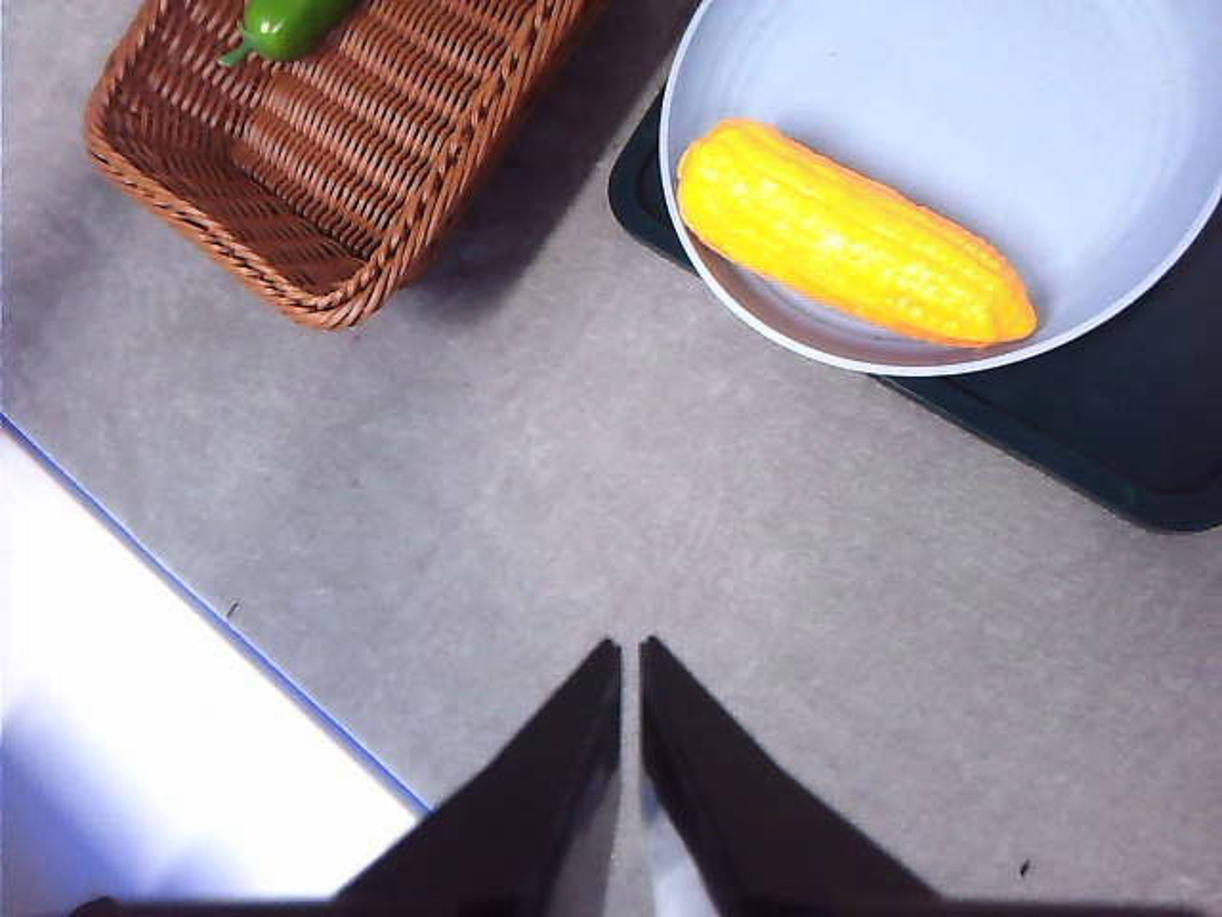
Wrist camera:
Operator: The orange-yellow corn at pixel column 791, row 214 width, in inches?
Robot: 1.8
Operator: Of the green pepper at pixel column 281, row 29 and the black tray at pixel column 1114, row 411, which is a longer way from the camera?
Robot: green pepper
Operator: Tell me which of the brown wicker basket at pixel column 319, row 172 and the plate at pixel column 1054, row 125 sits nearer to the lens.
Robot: plate
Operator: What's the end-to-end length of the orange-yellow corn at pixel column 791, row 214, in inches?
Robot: 5.5
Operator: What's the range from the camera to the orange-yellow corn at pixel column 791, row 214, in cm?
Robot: 30.6
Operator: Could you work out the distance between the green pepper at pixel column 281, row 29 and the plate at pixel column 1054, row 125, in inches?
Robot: 13.2
